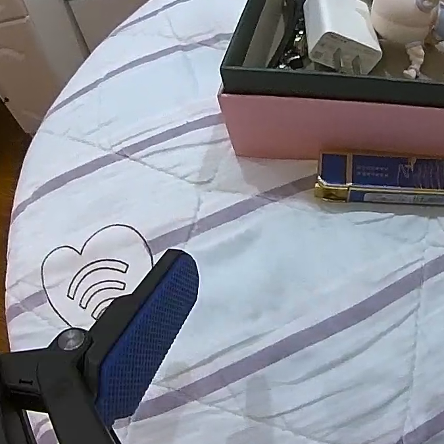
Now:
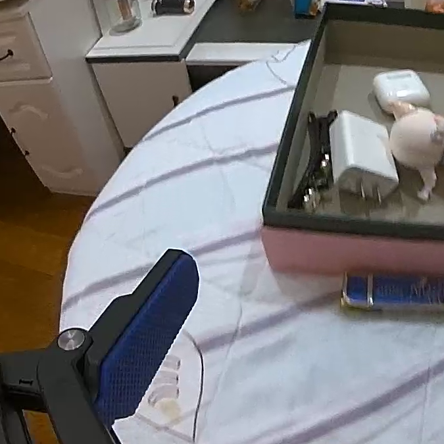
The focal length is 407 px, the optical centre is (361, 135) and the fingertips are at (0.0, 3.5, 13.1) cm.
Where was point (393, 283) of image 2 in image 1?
[377, 164]
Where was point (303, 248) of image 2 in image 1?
[271, 121]
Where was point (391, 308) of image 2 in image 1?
[375, 193]
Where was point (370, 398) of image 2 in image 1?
[351, 306]
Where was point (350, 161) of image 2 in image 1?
[326, 29]
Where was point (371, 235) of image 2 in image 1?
[351, 100]
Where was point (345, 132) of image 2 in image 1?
[320, 2]
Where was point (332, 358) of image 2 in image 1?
[304, 256]
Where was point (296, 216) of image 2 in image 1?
[261, 75]
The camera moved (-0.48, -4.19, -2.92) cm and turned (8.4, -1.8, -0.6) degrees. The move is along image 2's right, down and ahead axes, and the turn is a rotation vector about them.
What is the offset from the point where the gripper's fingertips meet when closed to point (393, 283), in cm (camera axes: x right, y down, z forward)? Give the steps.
Match in image 1: (377, 164)
Lens distortion: too large to triangulate
Estimated depth ~ 22.1 cm
Right of the camera ~ 1.8 cm
Down from the camera ~ 8.5 cm
Offset = (right, down, depth) - fingertips = (1.8, 8.5, 22.1) - (0.0, 3.5, 13.1) = (1.8, 5.0, 9.0) cm
Between the fingers? no
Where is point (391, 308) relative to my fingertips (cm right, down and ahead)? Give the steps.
Match in image 1: (375, 193)
Lens distortion: too large to triangulate
Estimated depth ~ 21.4 cm
Right of the camera ~ 1.7 cm
Down from the camera ~ 9.7 cm
Offset = (right, down, depth) - fingertips = (1.7, 9.7, 21.4) - (0.0, 3.5, 13.1) = (1.7, 6.2, 8.3) cm
Between the fingers? no
